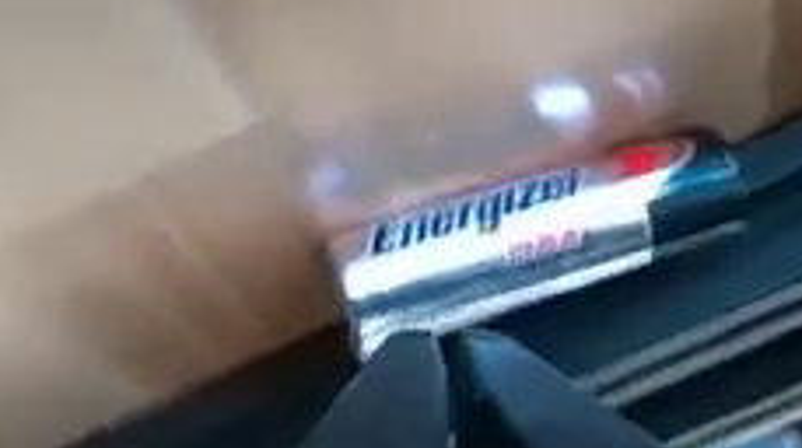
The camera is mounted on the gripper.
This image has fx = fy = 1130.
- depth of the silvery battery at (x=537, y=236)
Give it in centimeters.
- about 13.0 cm
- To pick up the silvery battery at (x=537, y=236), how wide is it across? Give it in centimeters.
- about 1.4 cm
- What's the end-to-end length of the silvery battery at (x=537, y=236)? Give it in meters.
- about 0.048 m
